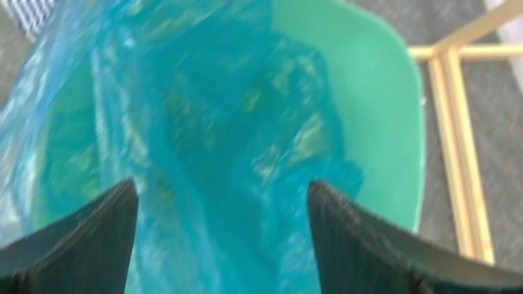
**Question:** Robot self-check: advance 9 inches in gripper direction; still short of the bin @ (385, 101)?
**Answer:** Nope

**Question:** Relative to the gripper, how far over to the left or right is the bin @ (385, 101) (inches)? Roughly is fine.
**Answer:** Right: 4 inches

